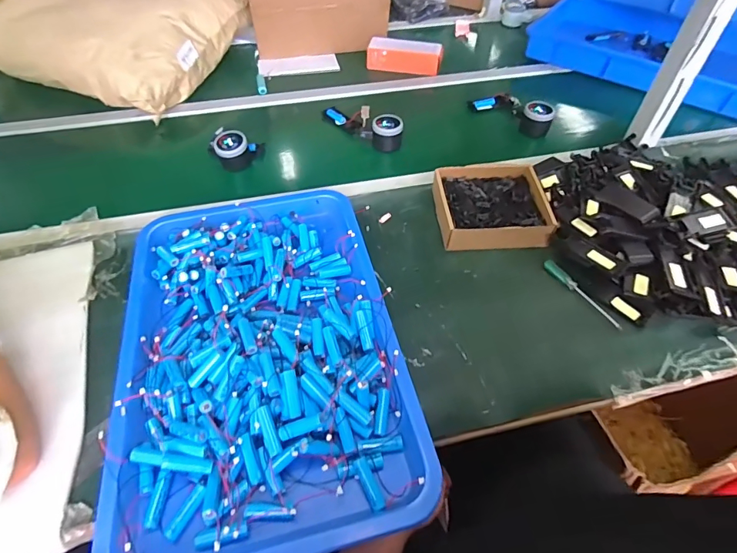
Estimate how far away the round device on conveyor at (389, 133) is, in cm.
84.5
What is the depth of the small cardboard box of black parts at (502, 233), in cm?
70.4
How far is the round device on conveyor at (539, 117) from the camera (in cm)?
88.6
